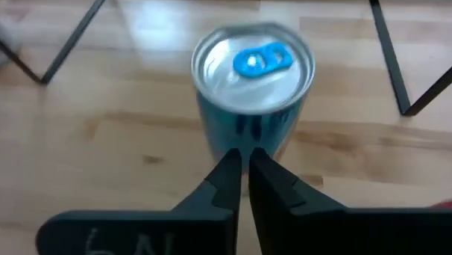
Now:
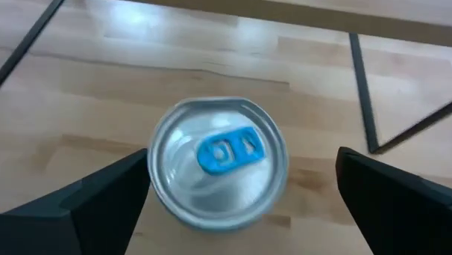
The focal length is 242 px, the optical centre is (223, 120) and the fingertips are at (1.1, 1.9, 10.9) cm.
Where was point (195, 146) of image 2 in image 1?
[231, 57]
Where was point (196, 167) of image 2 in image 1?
[232, 73]
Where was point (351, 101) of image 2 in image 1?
[379, 68]
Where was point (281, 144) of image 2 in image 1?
[308, 56]
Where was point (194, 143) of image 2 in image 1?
[230, 56]
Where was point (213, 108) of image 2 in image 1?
[247, 33]
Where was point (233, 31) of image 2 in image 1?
[255, 15]
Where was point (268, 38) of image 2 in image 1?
[290, 19]
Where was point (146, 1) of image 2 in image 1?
out of view
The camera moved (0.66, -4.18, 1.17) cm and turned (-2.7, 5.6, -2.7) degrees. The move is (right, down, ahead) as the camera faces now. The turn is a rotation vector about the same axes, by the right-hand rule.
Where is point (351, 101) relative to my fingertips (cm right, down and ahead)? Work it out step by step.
Same point in image 1: (379, 68)
Lens distortion: small
Corrected for the turn = (379, 68) rotated by (2.7, -5.6, 2.7) degrees = (351, 66)
Parallax in y = 66 - 101 = -35 px
Pixels from centre = 66 - 120 = -54 px
Depth = (focal length * move down - pixels from centre * move ahead) / parallax = (242 * (-4.18) - (-54) * 1.17) / (-35) = (-1011.56 - (-63.18)) / (-35) = -948.38 / (-35) = 27.1 cm
Right of the camera: about 14.5 cm
Down from the camera: about -2.1 cm
From the fingertips = (right, down, depth) - fingertips = (14.5, -2.1, 27.1) - (1.1, 1.9, 10.9) = (13.4, -4.0, 16.2) cm
If I closed now, would that point be between the fingertips? no
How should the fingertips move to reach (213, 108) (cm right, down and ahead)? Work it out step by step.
Same point in image 1: (247, 33)
Lens distortion: small
Corrected for the turn = (247, 33) rotated by (2.7, -5.6, 2.7) degrees = (228, 21)
Parallax in y = 21 - 108 = -87 px
Pixels from centre = 21 - 120 = -99 px
Depth = (focal length * move down - pixels from centre * move ahead) / parallax = (242 * (-4.18) - (-99) * 1.17) / (-87) = (-1011.56 - (-115.83)) / (-87) = -895.73 / (-87) = 10.3 cm
Right of the camera = (x - centre x) * depth / focal length = (213 - 223) * 10.3 / 242 = -0.4 cm
Down from the camera = (y - centre y) * depth / focal length = (108 - 120) * 10.3 / 242 = -0.5 cm
From the fingertips = (right, down, depth) - fingertips = (-0.4, -0.5, 10.3) - (1.1, 1.9, 10.9) = (-1.5, -2.4, -0.6) cm
If I closed now, would that point be between the fingertips? no
